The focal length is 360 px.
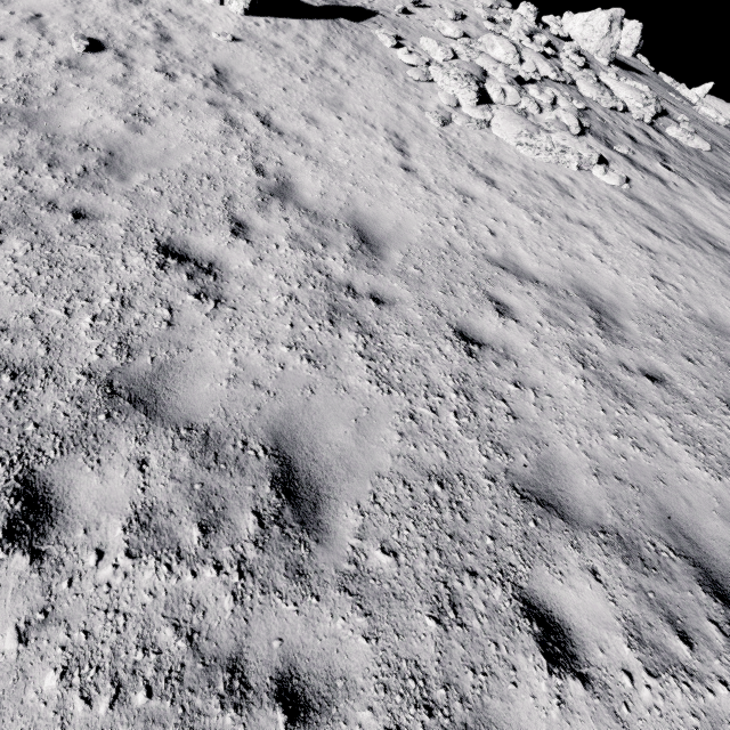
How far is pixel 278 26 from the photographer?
10.6 metres

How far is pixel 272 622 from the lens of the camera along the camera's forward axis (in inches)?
103

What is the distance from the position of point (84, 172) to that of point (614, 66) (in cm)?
2644

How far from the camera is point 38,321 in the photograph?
3.79 meters

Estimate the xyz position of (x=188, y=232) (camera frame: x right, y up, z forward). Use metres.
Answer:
(-2.47, 1.86, 5.12)

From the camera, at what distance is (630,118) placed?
14227 millimetres

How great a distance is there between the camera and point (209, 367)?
3877mm

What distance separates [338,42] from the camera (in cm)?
1098

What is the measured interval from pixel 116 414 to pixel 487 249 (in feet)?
20.3

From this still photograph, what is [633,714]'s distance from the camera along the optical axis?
270 cm

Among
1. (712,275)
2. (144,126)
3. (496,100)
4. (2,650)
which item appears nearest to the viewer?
(2,650)

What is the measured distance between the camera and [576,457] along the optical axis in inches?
163

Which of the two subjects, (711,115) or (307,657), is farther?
(711,115)

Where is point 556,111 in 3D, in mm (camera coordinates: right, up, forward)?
(6015, 7991, 11492)

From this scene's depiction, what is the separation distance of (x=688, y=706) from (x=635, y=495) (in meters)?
1.75

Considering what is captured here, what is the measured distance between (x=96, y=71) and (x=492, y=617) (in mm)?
10898

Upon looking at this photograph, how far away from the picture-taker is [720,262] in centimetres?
843

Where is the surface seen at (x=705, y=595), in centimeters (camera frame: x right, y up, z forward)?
(316, -214, 338)

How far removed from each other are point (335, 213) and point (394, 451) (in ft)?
14.2

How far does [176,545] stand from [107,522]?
555 mm

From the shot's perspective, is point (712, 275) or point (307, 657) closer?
point (307, 657)

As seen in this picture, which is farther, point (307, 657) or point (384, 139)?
point (384, 139)

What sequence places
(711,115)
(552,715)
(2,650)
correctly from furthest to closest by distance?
1. (711,115)
2. (552,715)
3. (2,650)
